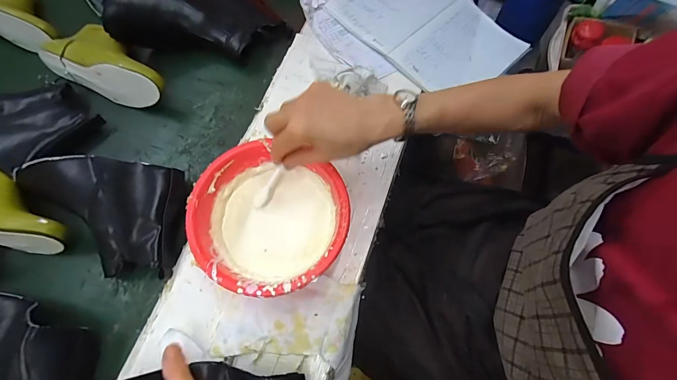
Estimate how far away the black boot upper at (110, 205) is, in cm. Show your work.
Edges: (20, 189), (189, 189)
Actual size ≈ 24.5 cm
Size in pixels = 189 − 20 = 169 px
Focal length ≈ 330 px
Depth = focal length × actual size ÷ size in pixels = 330 × 24.5 ÷ 169 = 47.8 cm
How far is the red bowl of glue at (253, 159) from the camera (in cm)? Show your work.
Edges: (185, 218), (350, 218)
Actual size ≈ 21.6 cm
Size in pixels = 350 − 185 = 165 px
Depth = focal length × actual size ÷ size in pixels = 330 × 21.6 ÷ 165 = 43.2 cm
